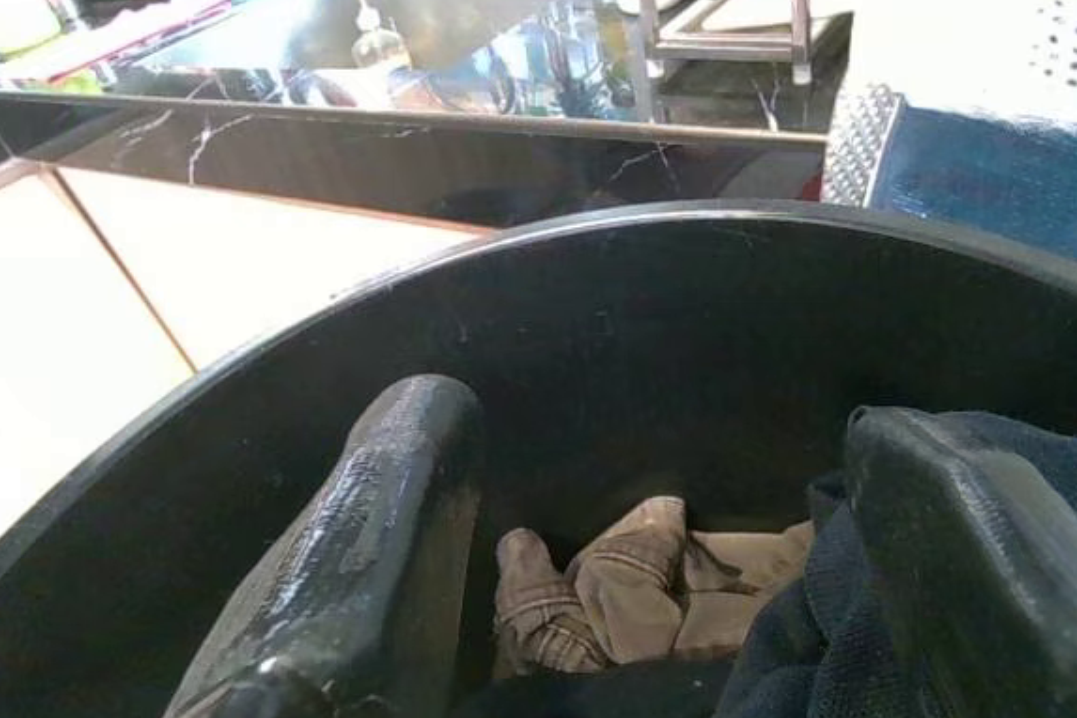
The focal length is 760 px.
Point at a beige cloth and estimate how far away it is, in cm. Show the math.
Pixel: (656, 591)
Opposite edges: (645, 502), (663, 657)
Span in the image = sqrt((663 - 645)**2 + (657 - 502)**2) = 156 px
Real span ~ 6.2 cm
Distance = focal length * real span / span in the image = 760 * 6.2 / 156 = 30.2 cm
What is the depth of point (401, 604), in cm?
6.2
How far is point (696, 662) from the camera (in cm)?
25.8
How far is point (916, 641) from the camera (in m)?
0.082
